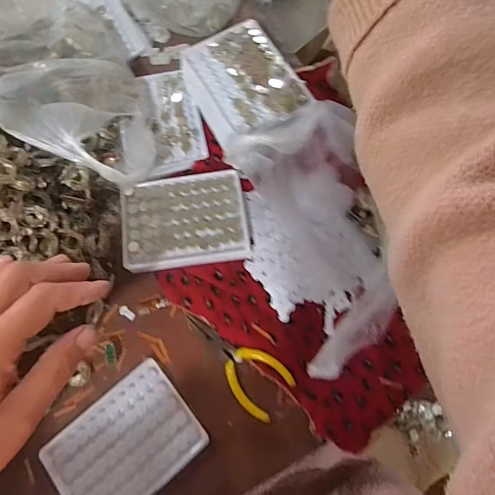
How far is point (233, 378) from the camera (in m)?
0.399
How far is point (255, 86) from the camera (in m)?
0.427
